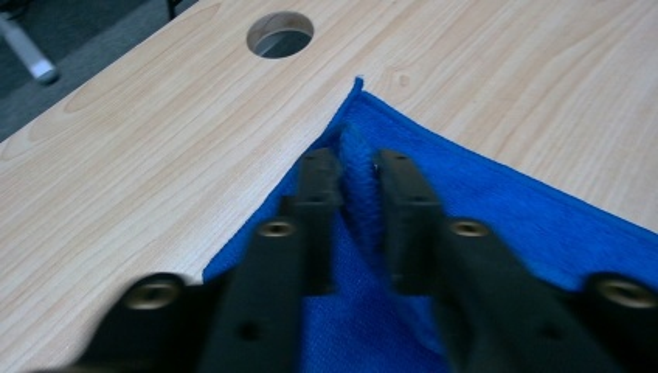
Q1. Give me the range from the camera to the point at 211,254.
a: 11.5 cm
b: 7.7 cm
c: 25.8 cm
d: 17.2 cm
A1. d

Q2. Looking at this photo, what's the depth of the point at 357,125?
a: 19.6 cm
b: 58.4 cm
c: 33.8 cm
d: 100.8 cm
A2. a

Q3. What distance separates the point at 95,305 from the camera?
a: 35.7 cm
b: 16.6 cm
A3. b

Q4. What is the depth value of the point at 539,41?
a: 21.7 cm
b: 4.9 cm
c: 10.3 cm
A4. a

